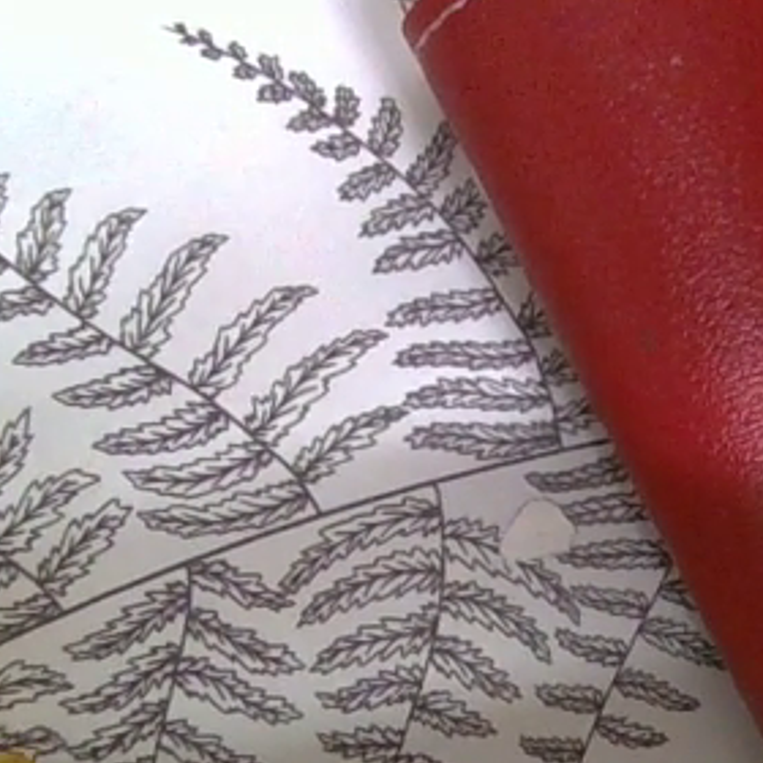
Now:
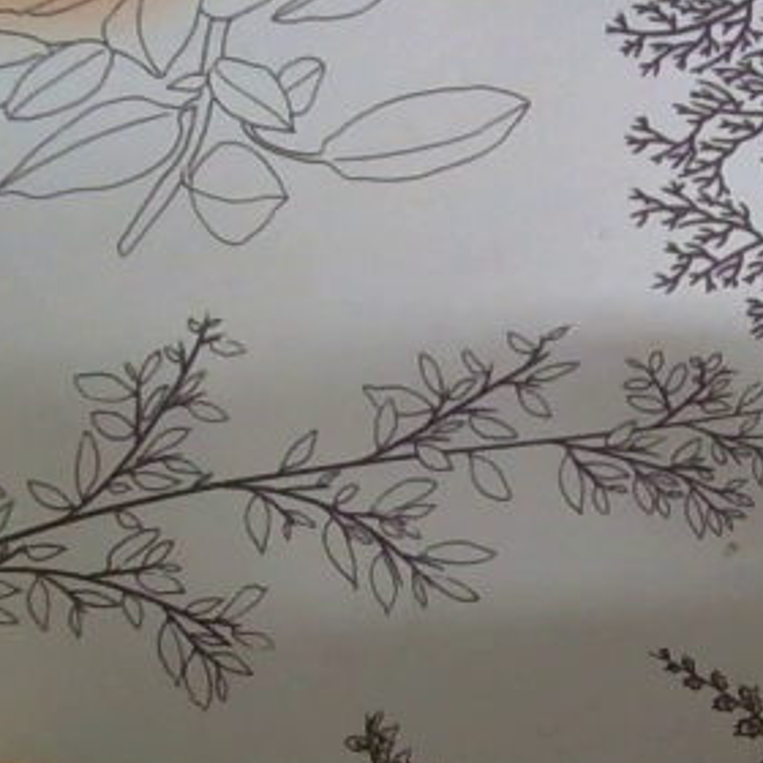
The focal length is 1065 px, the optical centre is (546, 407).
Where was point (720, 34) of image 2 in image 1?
out of view
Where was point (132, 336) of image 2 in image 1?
out of view
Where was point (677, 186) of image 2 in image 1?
out of view
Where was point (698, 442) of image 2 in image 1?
out of view
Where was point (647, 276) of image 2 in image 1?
out of view
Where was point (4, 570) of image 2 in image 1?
out of view
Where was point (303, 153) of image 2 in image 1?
out of view
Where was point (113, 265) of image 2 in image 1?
out of view
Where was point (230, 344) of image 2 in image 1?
out of view
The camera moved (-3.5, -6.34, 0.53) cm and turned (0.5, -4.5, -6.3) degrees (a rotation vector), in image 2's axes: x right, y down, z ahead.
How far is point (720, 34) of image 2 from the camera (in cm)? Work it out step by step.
Match in image 1: out of view, so can't triangulate
Estimated depth ≈ 10.8 cm
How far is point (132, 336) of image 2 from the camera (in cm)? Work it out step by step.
Match in image 1: out of view, so can't triangulate
Estimated depth ≈ 9.9 cm
